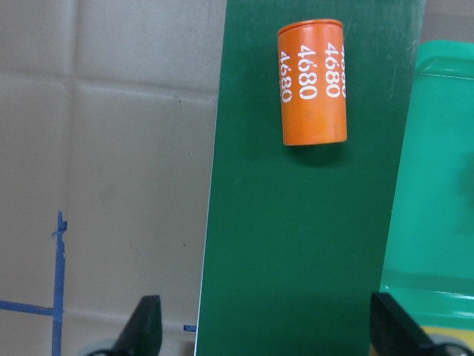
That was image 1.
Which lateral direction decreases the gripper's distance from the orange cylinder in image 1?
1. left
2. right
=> 2. right
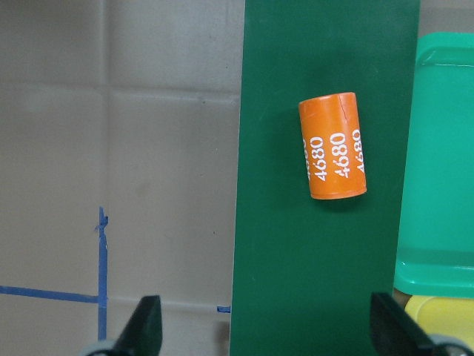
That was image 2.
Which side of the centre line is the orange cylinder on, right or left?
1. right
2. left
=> 1. right
